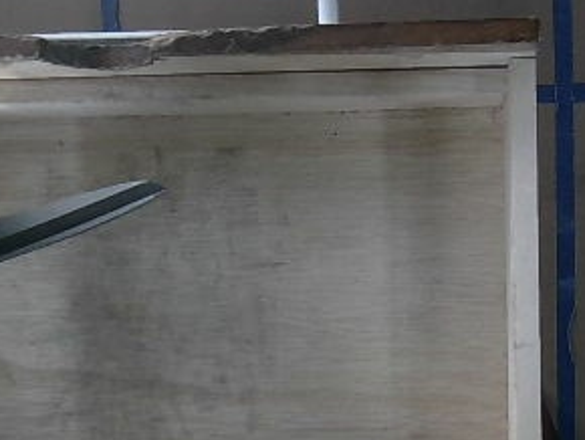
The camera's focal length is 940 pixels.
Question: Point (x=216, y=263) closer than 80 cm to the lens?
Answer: yes

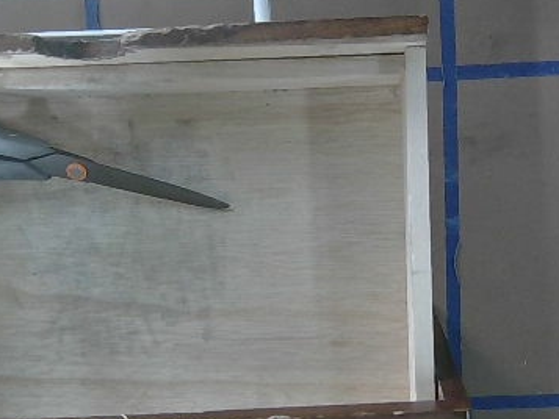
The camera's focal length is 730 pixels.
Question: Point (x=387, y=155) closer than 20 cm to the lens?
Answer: no

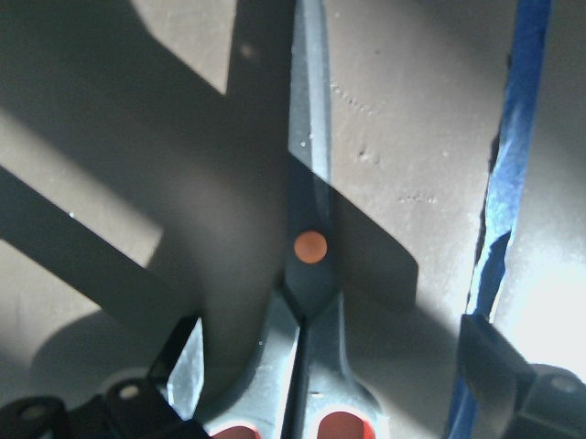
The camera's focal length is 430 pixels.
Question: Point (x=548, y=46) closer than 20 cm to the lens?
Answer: yes

